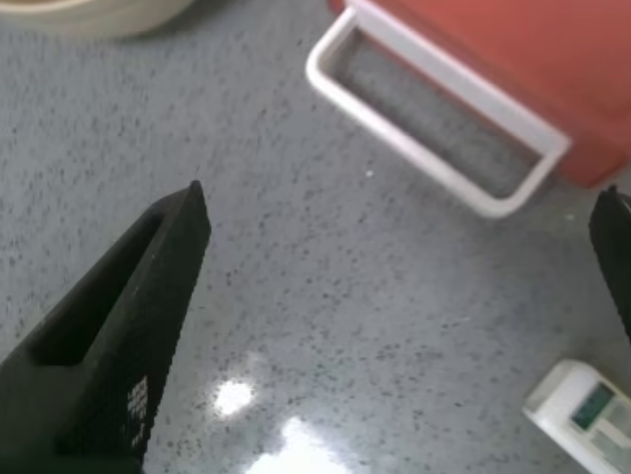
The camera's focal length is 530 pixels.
Point (538, 233) is farther from the camera than the drawer at (558, 17) by 5.7 cm.
The difference in camera distance, point (118, 50) minus point (197, 192), is 26.3 cm.
Measured in 3D, the distance from the drawer at (558, 17) to point (336, 240) is 17.5 cm.
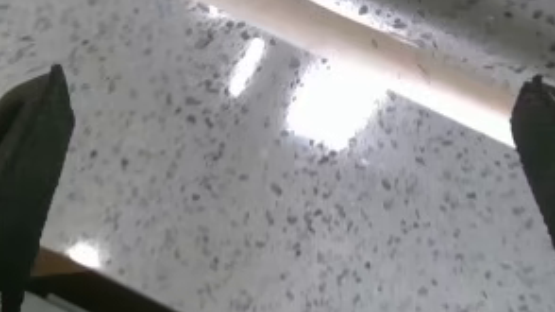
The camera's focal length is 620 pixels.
The difference in camera distance, point (355, 212) minus point (299, 16), is 7.0 cm.
Measured in 3D, the distance from point (382, 244) to the handle at (403, 61) is 9.2 cm.
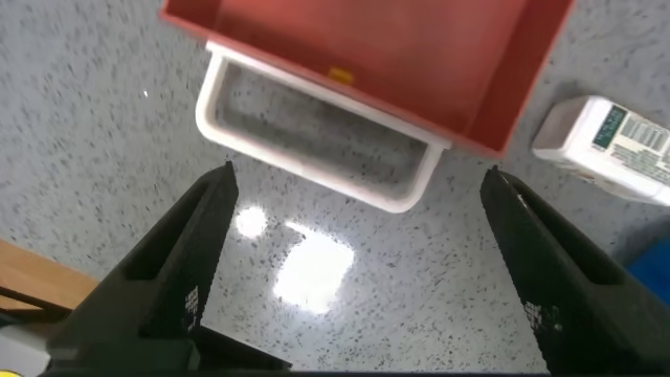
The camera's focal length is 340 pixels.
The difference in camera distance, point (607, 117) minus point (561, 280), is 12.4 cm.
Measured in 3D, the distance from point (607, 117) to point (384, 89) is 13.6 cm.
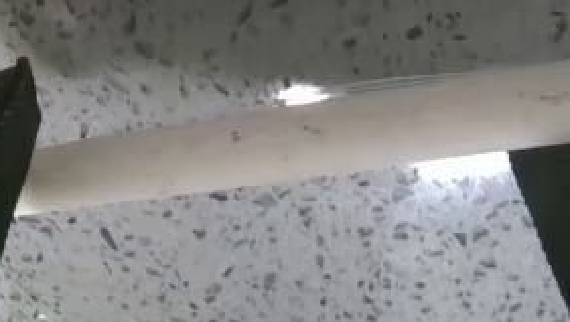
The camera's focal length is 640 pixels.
Measured in 3D, the distance from point (113, 66) to the white loop handle at (383, 125) is 7.4 cm.
